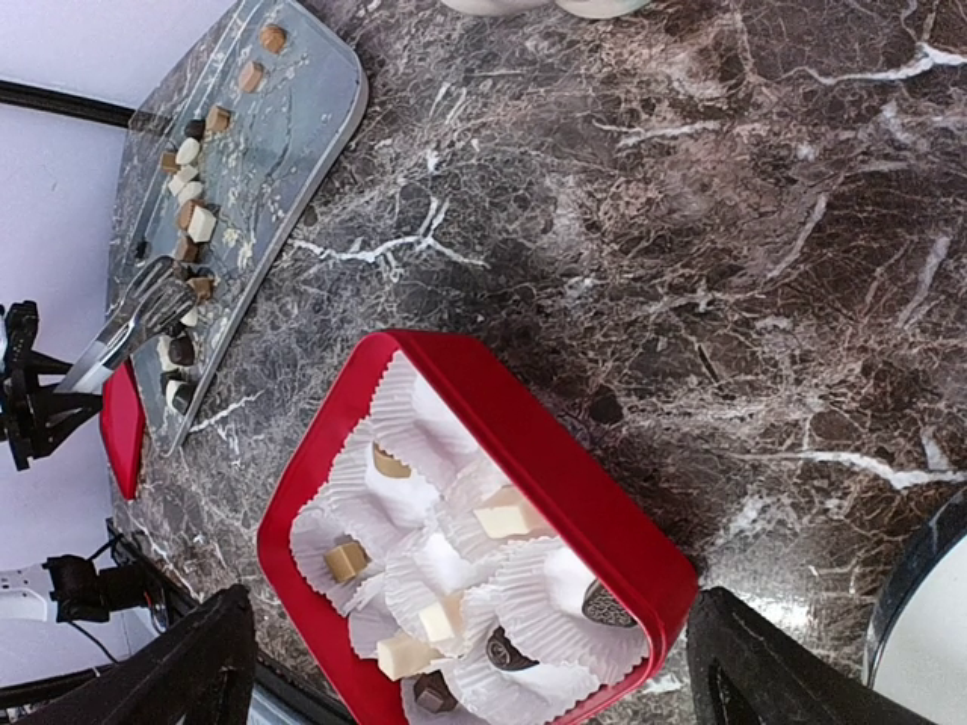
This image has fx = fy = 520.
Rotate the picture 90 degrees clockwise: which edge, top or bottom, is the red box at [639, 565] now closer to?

bottom

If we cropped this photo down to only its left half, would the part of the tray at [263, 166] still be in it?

yes

